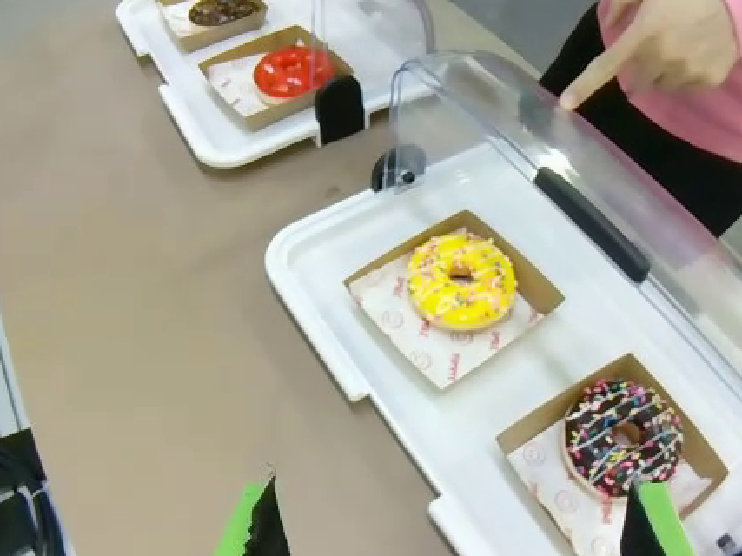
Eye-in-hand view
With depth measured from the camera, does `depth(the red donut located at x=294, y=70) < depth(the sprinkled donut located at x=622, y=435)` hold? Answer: no
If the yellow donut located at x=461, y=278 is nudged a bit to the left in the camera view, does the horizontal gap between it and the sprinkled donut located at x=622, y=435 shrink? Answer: no
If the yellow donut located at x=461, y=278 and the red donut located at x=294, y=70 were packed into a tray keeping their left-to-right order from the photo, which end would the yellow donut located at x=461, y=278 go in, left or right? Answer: right
